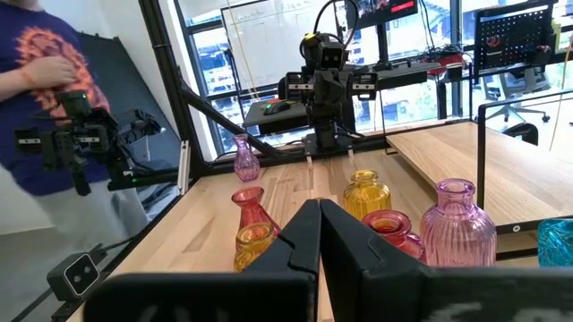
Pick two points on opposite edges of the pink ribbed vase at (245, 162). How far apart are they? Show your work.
Real span: about 10.9 cm
Opposite edges: (239, 135), (250, 179)
Span in the image = sqrt((250 - 239)^2 + (179 - 135)^2) = 45 px
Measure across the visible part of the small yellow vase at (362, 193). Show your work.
Real span: about 5.5 cm
Opposite edges: (345, 201), (385, 185)
Span in the image = sqrt((385 - 345)^2 + (201 - 185)^2) = 43 px
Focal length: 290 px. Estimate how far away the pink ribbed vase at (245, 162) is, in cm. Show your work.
Distance = focal length * real span / span in the image = 290 * 10.9 / 45 = 70.2 cm
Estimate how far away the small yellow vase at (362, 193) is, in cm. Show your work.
Distance = focal length * real span / span in the image = 290 * 5.5 / 43 = 37.1 cm
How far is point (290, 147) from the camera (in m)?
0.859
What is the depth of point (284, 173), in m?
0.712
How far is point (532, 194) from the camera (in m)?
0.355
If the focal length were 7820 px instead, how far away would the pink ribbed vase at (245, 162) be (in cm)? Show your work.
Distance = focal length * real span / span in the image = 7820 * 10.9 / 45 = 1894.2 cm
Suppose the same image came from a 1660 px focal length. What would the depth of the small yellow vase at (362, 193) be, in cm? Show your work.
Distance = focal length * real span / span in the image = 1660 * 5.5 / 43 = 212.3 cm
